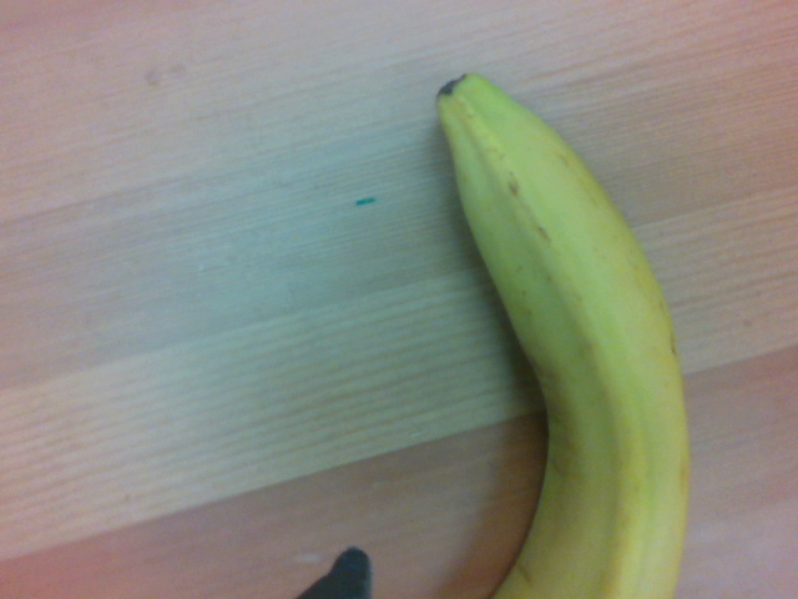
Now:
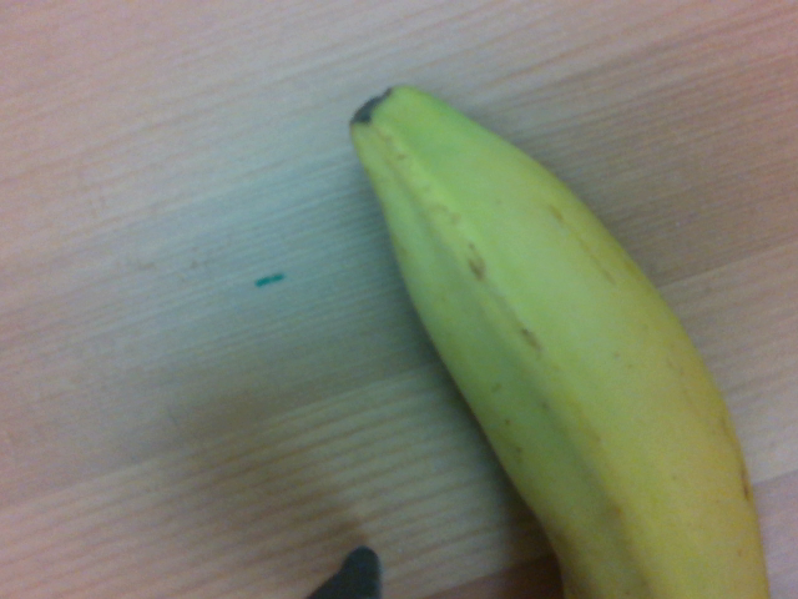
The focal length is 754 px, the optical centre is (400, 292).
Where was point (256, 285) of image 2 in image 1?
[356, 204]
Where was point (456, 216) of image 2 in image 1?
[504, 154]
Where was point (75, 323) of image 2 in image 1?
[232, 220]
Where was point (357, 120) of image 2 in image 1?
[441, 92]
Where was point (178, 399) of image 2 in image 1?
[296, 279]
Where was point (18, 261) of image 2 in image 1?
[198, 174]
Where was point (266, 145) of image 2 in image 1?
[370, 110]
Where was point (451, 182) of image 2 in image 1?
[503, 133]
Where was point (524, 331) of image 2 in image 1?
[541, 227]
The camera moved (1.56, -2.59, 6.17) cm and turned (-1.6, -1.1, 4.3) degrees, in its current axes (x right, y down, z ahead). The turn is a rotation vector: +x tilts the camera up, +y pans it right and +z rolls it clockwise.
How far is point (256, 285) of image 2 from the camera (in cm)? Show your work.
In image 1: (356, 204)
Lens distortion: small
With the camera's turn undone = (356, 204) rotated by (1.6, 1.1, -4.3) degrees = (363, 186)
Parallax in x = 363 - 256 = 107 px
Pixels from centre = 363 - 400 = -37 px
Depth = (focal length × move right - pixels from centre × move ahead) / parallax = (754 × 1.56 - (-37) × 6.17) / 107 = (1176.24 - (-228.29)) / 107 = 1404.53 / 107 = 13.1 cm
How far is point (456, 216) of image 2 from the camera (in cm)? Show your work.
In image 1: (504, 154)
Lens distortion: small
With the camera's turn undone = (504, 154) rotated by (1.6, 1.1, -4.3) degrees = (508, 124)
Parallax in y = 124 - 216 = -92 px
Pixels from centre = 124 - 292 = -168 px
Depth = (focal length × move down - pixels from centre × move ahead) / parallax = (754 × (-2.59) - (-168) × 6.17) / (-92) = (-1952.86 - (-1036.56)) / (-92) = -916.3 / (-92) = 10.0 cm
